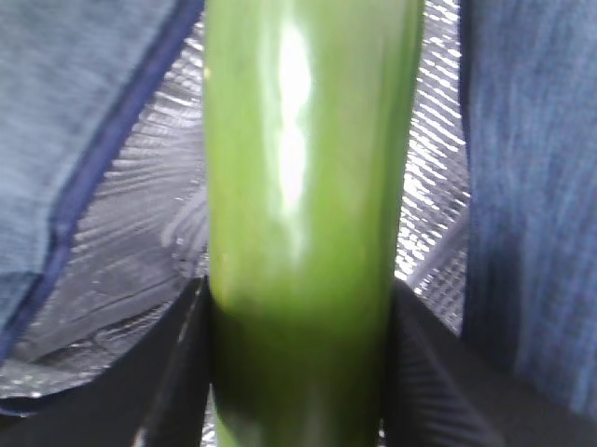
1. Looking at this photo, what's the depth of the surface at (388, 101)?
Approximately 8 centimetres.
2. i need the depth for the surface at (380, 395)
Depth: 10 centimetres.
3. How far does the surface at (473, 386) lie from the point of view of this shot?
The camera is 7 centimetres from the surface at (473, 386).
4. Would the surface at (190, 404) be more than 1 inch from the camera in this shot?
Yes
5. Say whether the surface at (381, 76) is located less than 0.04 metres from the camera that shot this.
No
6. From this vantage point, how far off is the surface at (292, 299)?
Estimated at 8 centimetres.
